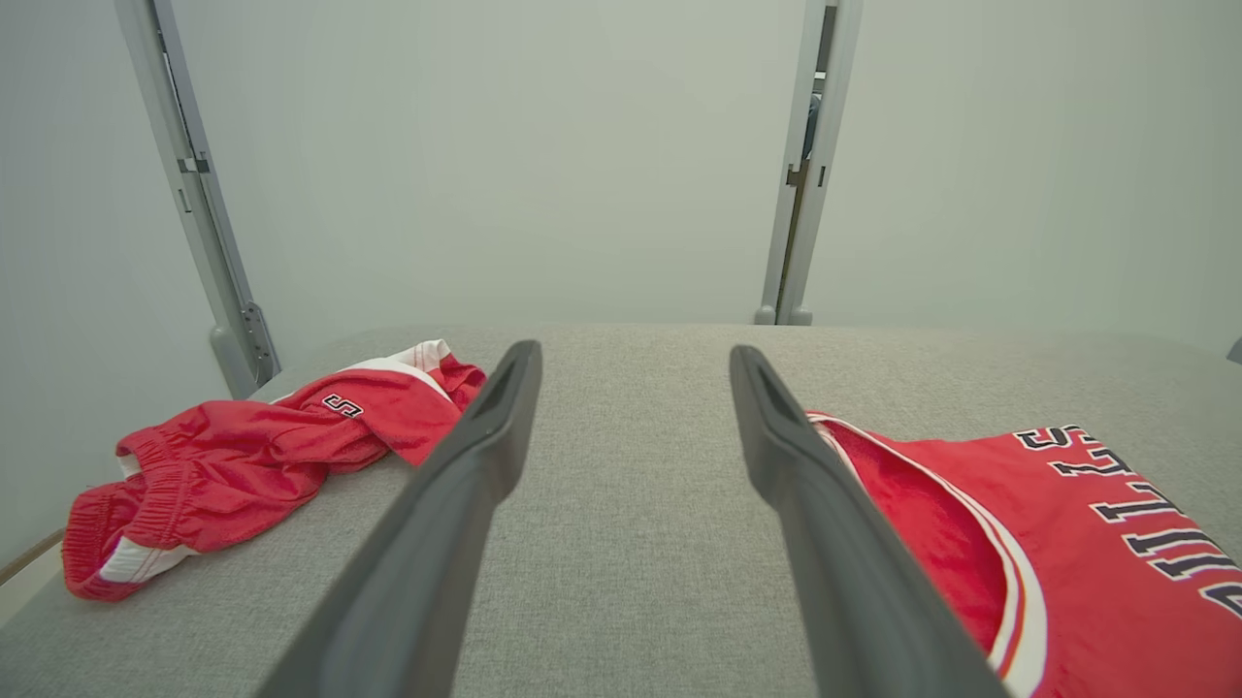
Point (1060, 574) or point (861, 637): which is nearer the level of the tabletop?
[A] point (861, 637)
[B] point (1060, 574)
[B] point (1060, 574)
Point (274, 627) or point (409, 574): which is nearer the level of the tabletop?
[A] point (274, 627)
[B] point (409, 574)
[A] point (274, 627)
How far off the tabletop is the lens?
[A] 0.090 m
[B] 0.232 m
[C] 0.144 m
[B] 0.232 m
